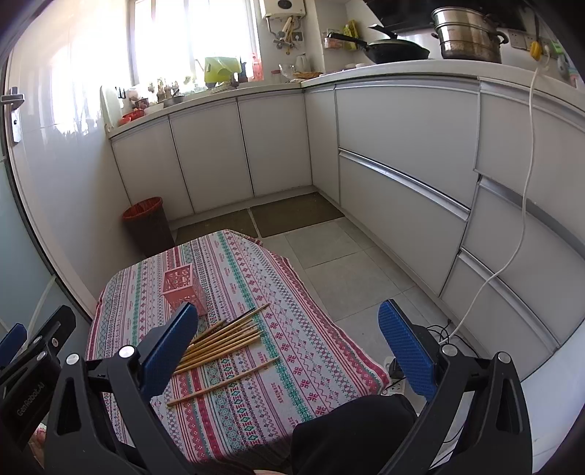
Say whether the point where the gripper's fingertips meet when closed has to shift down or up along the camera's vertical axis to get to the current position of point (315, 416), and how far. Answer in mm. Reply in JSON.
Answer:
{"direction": "down", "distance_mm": 240}

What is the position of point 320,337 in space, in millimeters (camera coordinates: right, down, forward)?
(61, 184, 401)

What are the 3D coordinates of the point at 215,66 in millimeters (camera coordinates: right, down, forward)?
(-492, -1173, 1110)

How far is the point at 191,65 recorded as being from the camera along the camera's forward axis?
1.285 metres

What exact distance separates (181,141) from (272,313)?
1129 mm

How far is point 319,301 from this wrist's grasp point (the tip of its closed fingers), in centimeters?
71.2

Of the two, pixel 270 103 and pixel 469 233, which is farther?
pixel 270 103

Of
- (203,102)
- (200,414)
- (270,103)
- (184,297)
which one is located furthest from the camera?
(270,103)

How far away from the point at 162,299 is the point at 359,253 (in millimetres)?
827

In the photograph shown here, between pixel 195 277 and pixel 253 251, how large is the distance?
226mm

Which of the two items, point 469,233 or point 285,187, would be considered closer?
point 469,233

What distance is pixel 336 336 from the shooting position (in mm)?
408

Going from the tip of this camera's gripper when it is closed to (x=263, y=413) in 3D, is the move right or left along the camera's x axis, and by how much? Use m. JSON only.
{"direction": "left", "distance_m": 0.042}

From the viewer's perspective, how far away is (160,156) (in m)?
1.102

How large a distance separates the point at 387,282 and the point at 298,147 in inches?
38.54

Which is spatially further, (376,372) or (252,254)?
(252,254)

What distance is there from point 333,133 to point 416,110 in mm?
562

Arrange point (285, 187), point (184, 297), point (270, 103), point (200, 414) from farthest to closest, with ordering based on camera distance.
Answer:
point (285, 187) > point (270, 103) > point (184, 297) > point (200, 414)

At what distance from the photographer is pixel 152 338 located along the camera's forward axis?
74 millimetres

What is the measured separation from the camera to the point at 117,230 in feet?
3.128

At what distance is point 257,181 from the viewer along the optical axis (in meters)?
1.395

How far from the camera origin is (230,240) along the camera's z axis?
718mm

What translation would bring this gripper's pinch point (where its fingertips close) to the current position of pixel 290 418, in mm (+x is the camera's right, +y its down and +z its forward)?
(1, 246, 148)

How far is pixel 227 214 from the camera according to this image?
1463mm

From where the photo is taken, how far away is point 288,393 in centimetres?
31.5

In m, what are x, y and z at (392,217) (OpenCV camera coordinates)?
(0.395, -0.091, 0.794)

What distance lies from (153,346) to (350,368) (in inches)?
14.21
